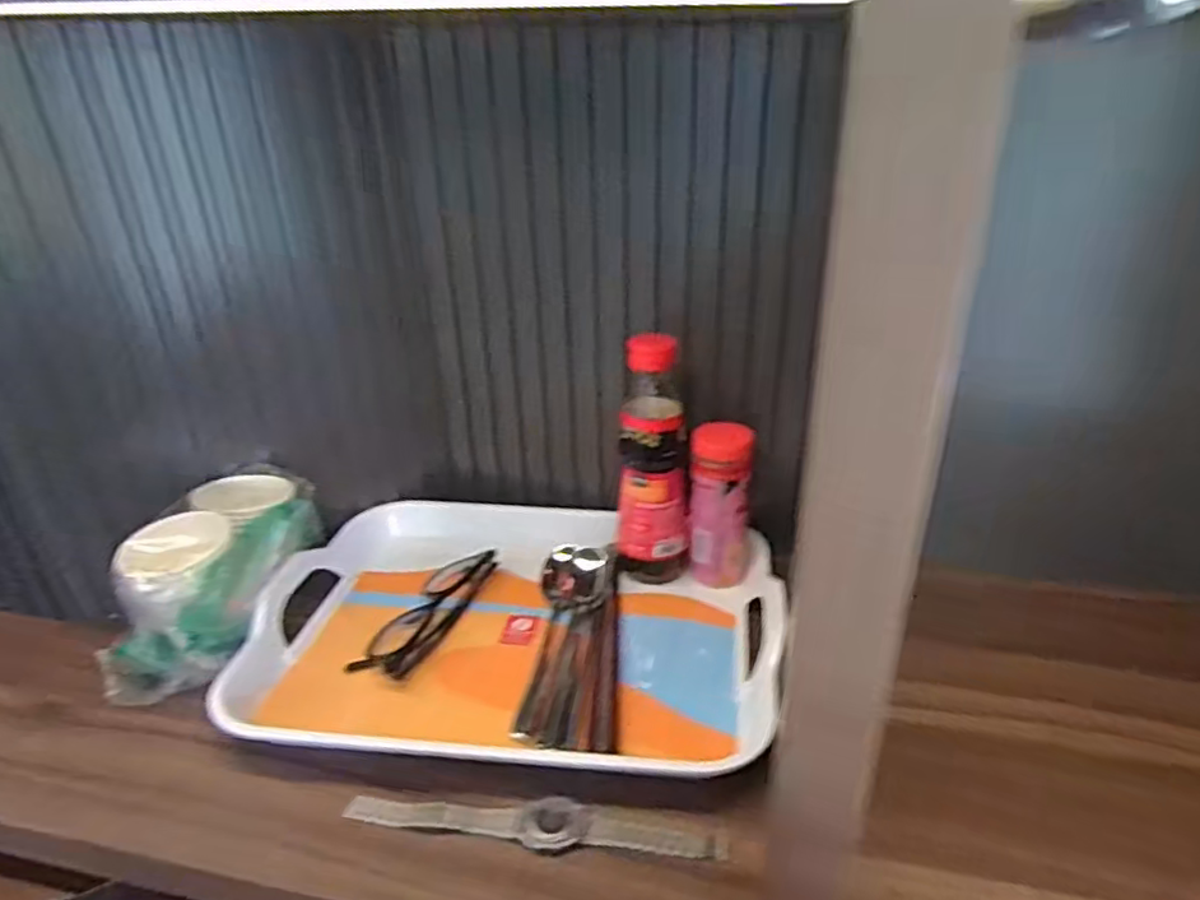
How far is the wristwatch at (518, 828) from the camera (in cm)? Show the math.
Opposite edges: (344, 816), (725, 835)
Real size ≈ 21.4 cm
Apparent size = √((725 − 344)² + (835 − 816)²) = 381 px
Focal length ≈ 750 px
Depth = focal length × real size ÷ apparent size = 750 × 21.4 ÷ 381 = 42.1 cm
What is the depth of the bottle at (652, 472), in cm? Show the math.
Opposite edges: (652, 332), (652, 581)
Real size ≈ 19.3 cm
Apparent size = 581 − 332 = 249 px
Depth = focal length × real size ÷ apparent size = 750 × 19.3 ÷ 249 = 58.1 cm
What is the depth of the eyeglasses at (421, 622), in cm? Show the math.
Opposite edges: (493, 550), (376, 670)
Real size ≈ 12.5 cm
Apparent size = √((493 − 376)² + (670 − 550)²) = 168 px
Depth = focal length × real size ÷ apparent size = 750 × 12.5 ÷ 168 = 55.8 cm
